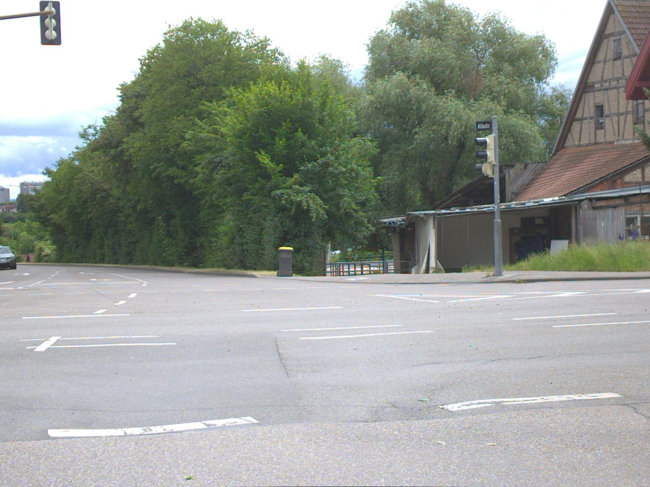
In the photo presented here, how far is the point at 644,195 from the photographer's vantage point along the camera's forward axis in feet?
165

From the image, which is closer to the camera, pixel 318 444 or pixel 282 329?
pixel 318 444

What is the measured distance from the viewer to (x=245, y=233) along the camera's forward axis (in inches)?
2407

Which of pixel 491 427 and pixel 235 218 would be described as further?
pixel 235 218

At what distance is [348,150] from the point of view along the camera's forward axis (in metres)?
49.7

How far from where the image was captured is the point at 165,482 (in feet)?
25.1

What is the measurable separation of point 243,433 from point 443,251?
125 feet

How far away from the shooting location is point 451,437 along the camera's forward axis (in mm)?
9193

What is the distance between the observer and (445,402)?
35.5 ft

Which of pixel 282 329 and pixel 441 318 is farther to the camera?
pixel 441 318

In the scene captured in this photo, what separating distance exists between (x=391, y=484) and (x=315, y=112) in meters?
41.7

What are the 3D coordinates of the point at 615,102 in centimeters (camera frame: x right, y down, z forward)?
(1239, -597, 5914)

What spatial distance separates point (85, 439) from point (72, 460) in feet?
3.26

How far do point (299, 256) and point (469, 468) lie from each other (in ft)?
116

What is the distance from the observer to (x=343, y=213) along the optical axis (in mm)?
49794

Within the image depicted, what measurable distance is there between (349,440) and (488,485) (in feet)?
5.47

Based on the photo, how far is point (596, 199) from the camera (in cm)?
4889

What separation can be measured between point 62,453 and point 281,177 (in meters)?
40.9

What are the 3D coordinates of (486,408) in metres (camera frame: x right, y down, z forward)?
(1.22, 1.23, 10.50)

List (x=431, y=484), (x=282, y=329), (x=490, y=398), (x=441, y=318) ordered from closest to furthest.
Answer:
(x=431, y=484), (x=490, y=398), (x=282, y=329), (x=441, y=318)

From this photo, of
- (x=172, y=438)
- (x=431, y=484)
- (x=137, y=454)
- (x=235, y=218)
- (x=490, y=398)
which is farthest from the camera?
(x=235, y=218)

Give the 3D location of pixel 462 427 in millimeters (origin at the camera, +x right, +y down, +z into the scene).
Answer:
(949, 1265, 9627)

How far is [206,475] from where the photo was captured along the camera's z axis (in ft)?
25.9
